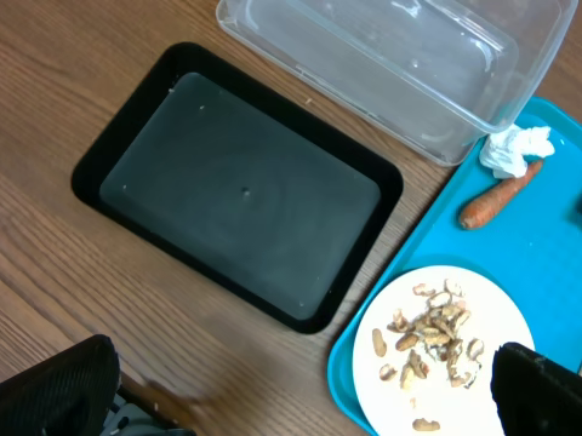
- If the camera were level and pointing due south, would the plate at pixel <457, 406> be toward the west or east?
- west
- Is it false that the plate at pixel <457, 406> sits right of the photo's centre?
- no
